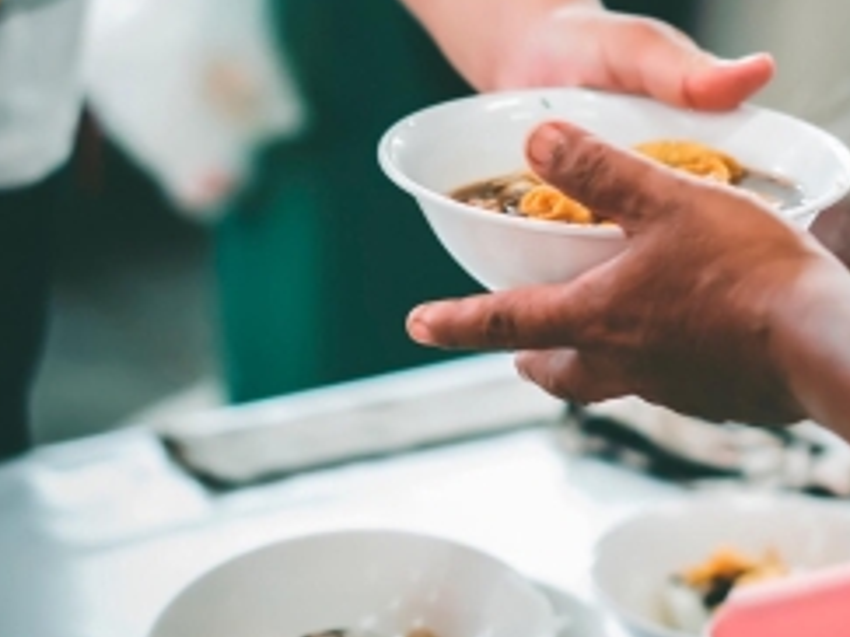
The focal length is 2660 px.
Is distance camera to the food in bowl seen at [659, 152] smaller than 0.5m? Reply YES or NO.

NO

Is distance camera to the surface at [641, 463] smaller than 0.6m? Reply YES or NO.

NO

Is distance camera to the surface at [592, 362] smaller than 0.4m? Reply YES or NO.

NO

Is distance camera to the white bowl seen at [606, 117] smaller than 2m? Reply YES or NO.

YES

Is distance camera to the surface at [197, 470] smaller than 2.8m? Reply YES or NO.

YES

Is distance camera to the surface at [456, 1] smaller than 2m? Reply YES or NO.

YES

